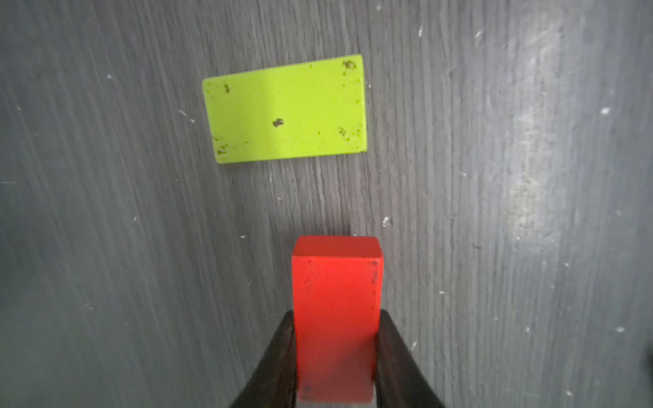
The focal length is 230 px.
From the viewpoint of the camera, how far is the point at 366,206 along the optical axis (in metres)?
0.097

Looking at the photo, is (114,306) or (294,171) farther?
(114,306)

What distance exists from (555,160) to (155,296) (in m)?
0.199

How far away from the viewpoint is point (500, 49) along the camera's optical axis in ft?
0.255

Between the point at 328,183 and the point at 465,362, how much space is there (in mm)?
100

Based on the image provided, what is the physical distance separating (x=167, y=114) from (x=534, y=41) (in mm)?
146

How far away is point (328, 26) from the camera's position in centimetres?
8.5

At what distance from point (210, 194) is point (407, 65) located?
10.0 centimetres

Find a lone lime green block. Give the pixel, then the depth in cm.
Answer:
(285, 109), 8.0 cm

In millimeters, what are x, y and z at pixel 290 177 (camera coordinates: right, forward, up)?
(-18, 100, 8)

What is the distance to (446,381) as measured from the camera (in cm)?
10.9

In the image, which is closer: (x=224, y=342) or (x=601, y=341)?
(x=601, y=341)

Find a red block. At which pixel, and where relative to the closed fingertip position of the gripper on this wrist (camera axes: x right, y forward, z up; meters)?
[336, 301], offset (0.001, -0.019, 0.017)

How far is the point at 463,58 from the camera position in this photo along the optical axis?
0.080 m

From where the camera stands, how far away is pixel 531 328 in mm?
97

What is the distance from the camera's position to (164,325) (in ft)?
0.439

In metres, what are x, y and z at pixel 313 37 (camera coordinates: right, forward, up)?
(-0.007, 0.086, 0.056)

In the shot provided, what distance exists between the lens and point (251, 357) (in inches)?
5.00

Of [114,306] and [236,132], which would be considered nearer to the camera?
[236,132]
